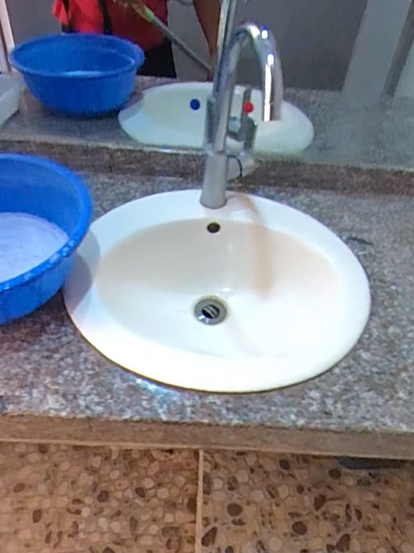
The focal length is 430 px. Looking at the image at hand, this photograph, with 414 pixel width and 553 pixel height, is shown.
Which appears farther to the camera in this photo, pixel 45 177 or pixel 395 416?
pixel 45 177

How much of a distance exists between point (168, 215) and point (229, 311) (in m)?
0.212

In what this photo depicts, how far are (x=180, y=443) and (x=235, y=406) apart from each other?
114mm

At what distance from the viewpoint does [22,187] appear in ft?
2.253

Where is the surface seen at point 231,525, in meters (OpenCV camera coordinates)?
(0.054, 0.545, 0.947)

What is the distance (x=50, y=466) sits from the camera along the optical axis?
1.131 m

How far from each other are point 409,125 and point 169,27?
1.203 m

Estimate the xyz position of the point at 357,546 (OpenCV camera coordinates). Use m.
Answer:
(0.327, 0.584, 0.939)

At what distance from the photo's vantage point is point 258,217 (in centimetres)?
75.7

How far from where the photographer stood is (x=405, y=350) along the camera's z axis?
2.050 feet

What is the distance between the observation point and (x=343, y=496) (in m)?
1.007

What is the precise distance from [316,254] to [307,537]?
641 millimetres

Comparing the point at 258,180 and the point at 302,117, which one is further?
the point at 302,117

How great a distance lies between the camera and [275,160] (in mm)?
874

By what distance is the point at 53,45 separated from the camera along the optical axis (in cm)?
82.6

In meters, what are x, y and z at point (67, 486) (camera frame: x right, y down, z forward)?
(-0.356, 0.534, 1.105)

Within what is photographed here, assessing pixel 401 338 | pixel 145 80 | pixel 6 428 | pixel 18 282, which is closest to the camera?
pixel 18 282

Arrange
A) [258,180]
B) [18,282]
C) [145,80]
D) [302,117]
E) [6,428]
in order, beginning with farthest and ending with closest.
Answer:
[145,80]
[302,117]
[258,180]
[6,428]
[18,282]

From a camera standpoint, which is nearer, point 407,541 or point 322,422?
point 322,422

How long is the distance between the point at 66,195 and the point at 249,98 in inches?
16.36

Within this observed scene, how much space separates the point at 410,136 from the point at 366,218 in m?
0.431

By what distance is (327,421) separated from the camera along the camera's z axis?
0.538 m

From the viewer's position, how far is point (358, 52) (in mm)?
1482
